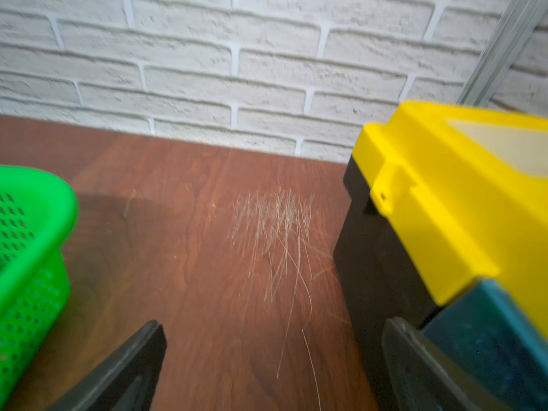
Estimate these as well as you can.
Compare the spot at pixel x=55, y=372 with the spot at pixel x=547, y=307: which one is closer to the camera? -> spot at pixel x=547, y=307
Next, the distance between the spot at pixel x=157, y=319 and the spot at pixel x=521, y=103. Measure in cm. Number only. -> 53.5
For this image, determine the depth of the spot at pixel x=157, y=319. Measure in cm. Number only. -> 20.5
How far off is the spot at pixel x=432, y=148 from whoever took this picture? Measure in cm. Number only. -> 13.4
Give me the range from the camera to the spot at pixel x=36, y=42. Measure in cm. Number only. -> 39.2
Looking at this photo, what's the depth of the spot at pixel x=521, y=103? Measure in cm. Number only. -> 33.0
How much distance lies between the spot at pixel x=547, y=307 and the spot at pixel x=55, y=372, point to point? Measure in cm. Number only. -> 28.3
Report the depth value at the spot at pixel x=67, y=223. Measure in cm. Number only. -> 16.2
